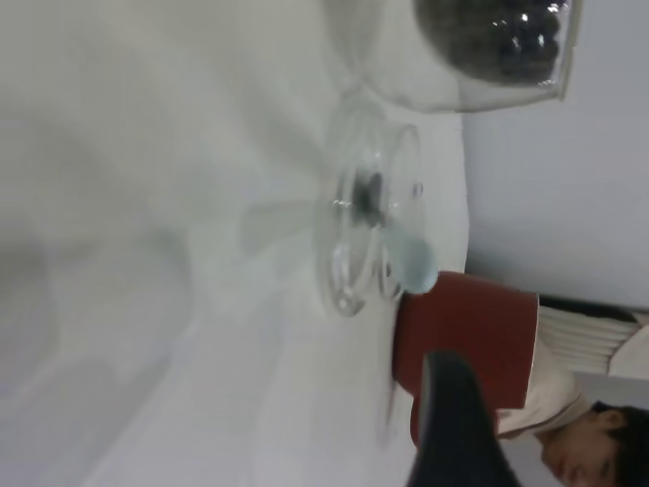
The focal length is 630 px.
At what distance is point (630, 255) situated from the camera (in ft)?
3.51

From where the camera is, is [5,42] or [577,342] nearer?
[5,42]

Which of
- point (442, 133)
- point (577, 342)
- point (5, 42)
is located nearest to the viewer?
point (5, 42)

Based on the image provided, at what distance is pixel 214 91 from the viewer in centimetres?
14.2

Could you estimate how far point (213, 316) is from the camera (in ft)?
0.51

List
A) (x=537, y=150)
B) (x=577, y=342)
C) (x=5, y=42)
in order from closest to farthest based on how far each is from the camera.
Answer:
(x=5, y=42) → (x=537, y=150) → (x=577, y=342)

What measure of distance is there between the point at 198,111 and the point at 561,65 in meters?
0.12

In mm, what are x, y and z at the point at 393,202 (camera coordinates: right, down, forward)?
(41, -25, 377)

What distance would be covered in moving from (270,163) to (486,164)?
2.264ft

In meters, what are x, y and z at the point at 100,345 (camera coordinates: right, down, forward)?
(-0.040, 0.018, 0.113)

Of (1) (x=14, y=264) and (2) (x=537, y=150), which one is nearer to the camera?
(1) (x=14, y=264)

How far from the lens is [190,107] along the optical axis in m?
0.13

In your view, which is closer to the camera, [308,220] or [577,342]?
[308,220]

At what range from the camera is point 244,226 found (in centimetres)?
16.5

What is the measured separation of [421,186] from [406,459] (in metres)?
0.26

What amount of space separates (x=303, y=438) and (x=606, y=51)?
485 mm

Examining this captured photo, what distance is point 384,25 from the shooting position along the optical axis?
0.917 feet

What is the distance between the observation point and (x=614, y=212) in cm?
90.9

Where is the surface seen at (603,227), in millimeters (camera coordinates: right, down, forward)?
(427, -25, 968)

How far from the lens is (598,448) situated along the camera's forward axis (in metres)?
1.19

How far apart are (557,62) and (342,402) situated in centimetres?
17.5

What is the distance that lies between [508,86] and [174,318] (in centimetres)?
14.1

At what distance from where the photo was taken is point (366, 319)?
0.32 metres
